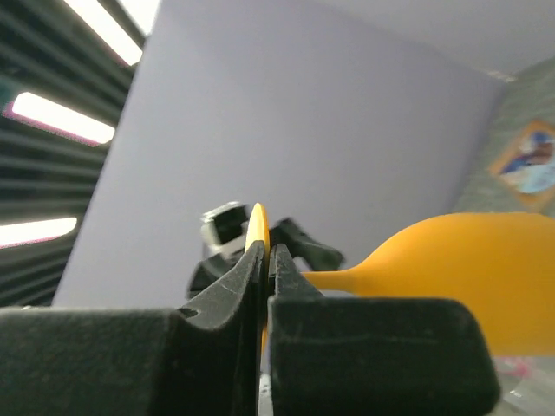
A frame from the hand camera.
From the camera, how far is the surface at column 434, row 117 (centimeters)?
86.3 cm
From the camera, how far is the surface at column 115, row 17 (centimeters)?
240.6 cm
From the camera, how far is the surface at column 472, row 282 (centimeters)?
16.0 cm
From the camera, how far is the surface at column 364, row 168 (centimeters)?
87.3 cm
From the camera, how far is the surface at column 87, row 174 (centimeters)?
288.9 cm
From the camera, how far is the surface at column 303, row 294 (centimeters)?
8.5 cm
